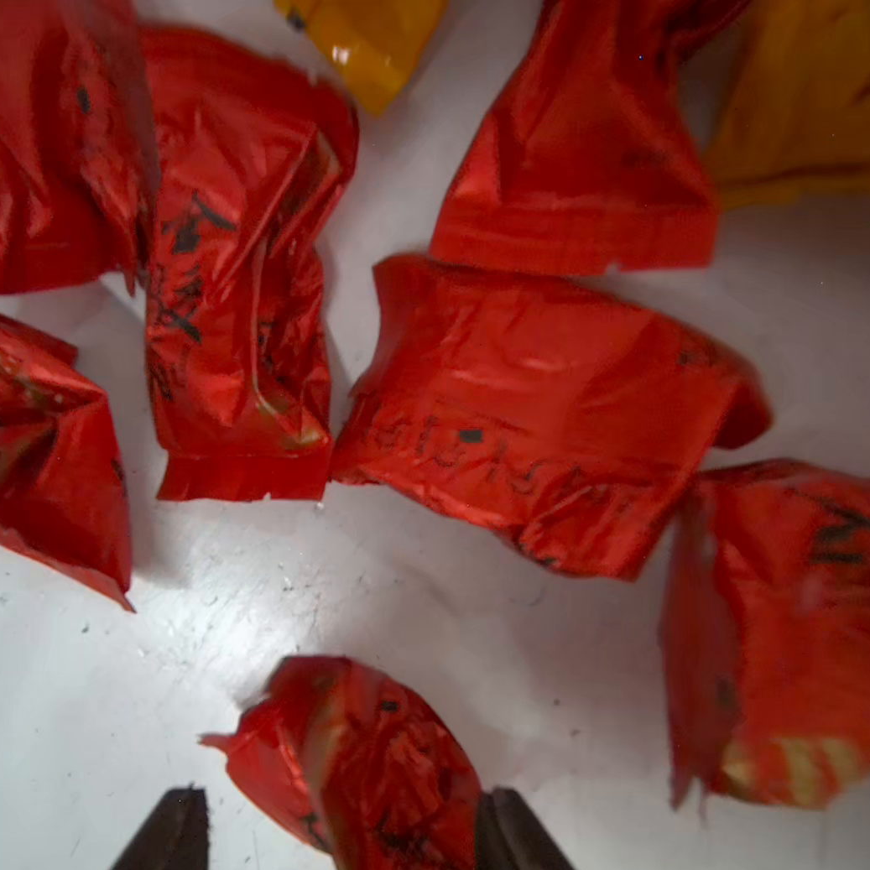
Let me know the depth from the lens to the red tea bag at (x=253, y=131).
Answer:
about 123 millimetres
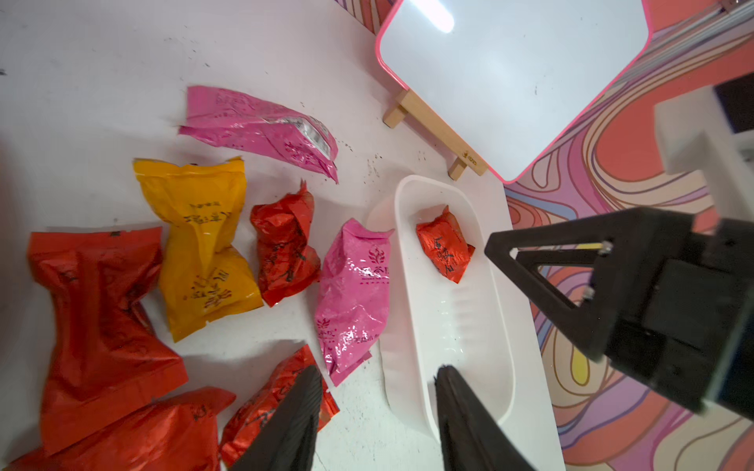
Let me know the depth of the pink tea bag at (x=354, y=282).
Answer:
about 202 millimetres
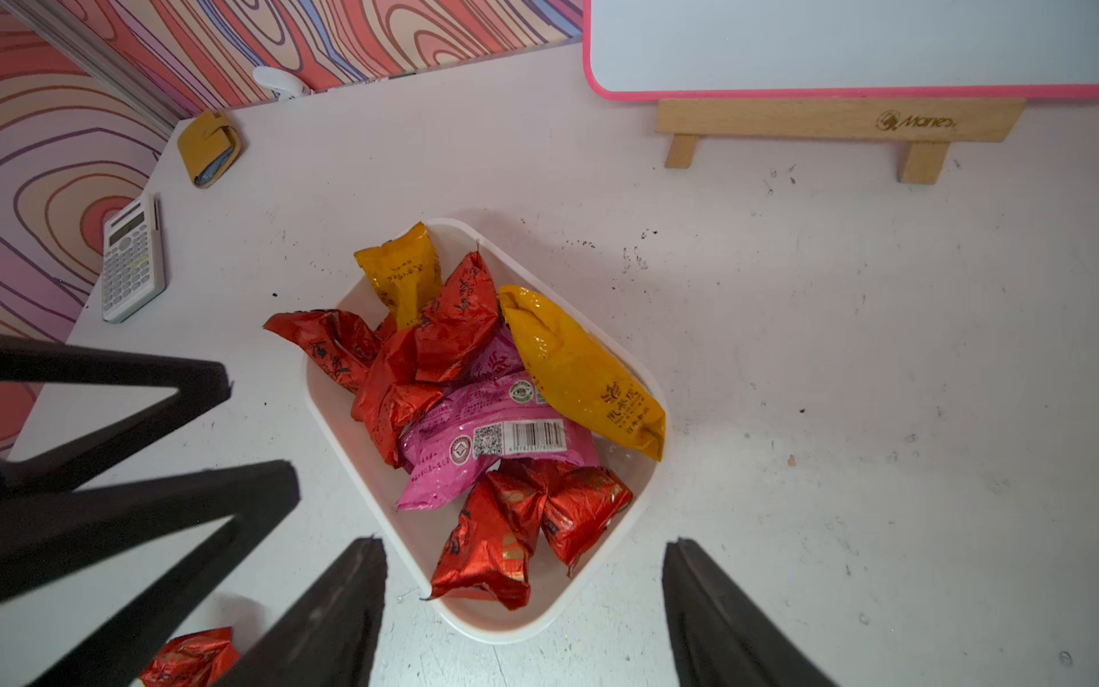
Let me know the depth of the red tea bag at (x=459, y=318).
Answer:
about 262 millimetres
